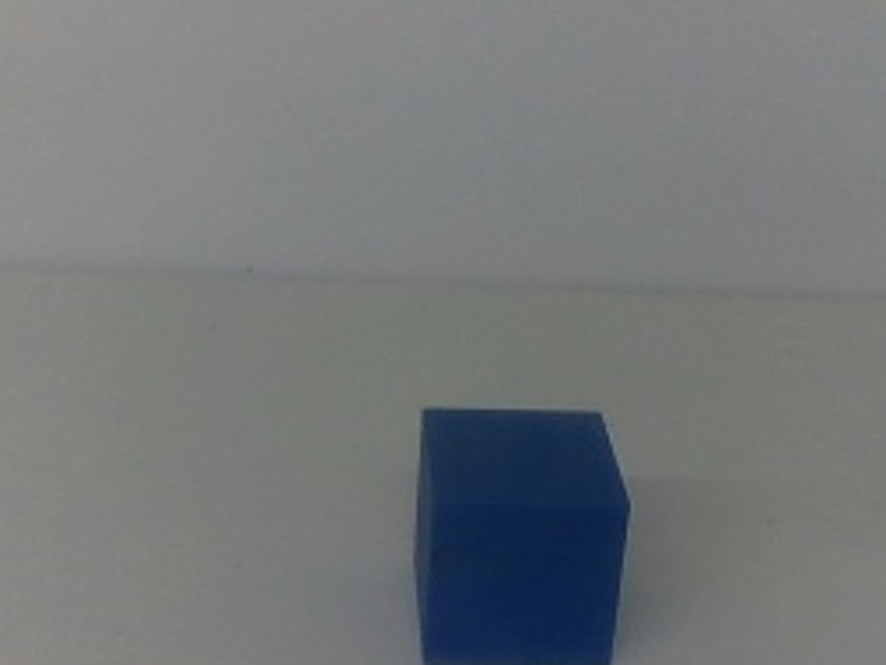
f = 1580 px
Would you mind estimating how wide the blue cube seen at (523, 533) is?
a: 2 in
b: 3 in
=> a: 2 in
